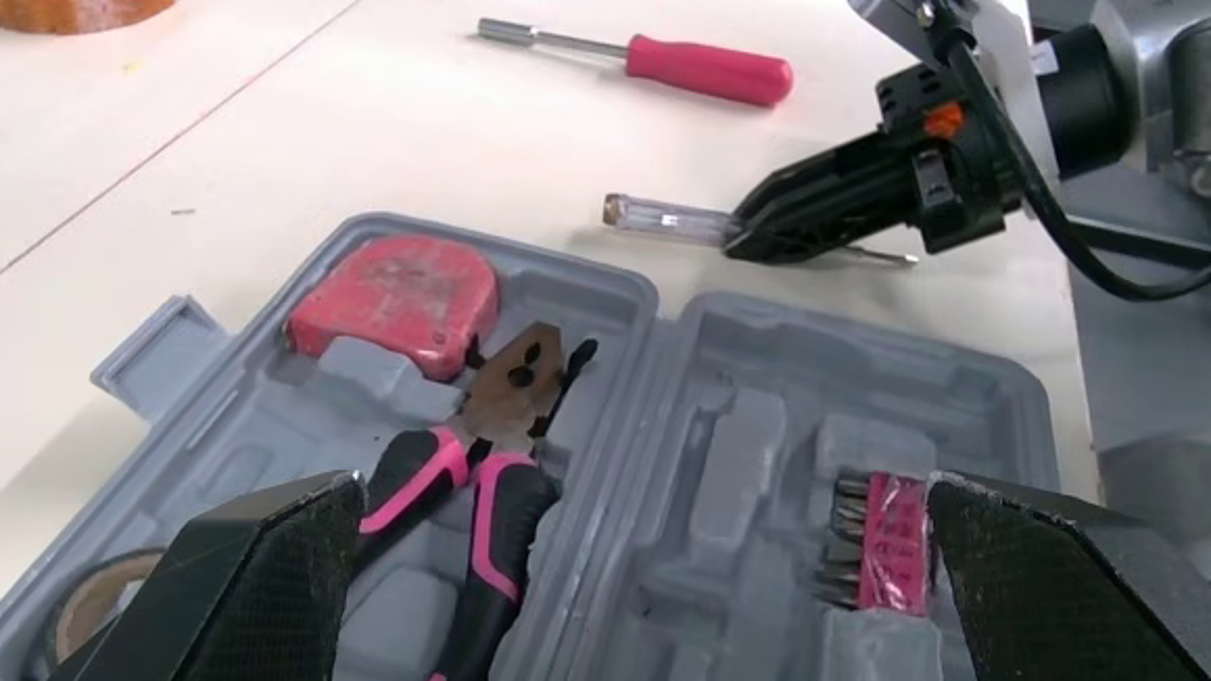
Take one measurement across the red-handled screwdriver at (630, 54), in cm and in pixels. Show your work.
Actual size: about 17.3 cm
Edge pixels: (479, 24), (790, 86)
Size in the image = sqrt((790 - 479)^2 + (86 - 24)^2) = 317 px
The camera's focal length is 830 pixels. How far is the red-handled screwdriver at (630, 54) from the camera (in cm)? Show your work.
Depth = focal length * actual size / size in the image = 830 * 17.3 / 317 = 45.3 cm
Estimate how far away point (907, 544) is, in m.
0.222
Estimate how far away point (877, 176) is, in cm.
29.7
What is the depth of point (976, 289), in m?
0.326
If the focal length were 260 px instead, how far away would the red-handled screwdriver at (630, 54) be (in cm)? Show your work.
Depth = focal length * actual size / size in the image = 260 * 17.3 / 317 = 14.2 cm
